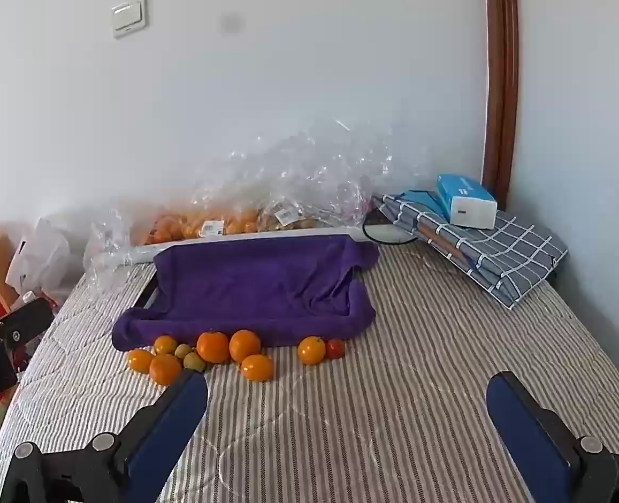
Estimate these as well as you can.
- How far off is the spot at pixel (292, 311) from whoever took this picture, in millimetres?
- About 447 mm
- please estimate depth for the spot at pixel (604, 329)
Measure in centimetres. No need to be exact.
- About 38 cm
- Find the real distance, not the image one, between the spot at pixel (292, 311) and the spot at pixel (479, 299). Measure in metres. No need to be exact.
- About 0.27 m
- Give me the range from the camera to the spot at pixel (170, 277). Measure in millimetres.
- About 531 mm
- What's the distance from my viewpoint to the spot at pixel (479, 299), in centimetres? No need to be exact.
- About 43 cm
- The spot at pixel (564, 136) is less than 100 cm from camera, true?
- Yes
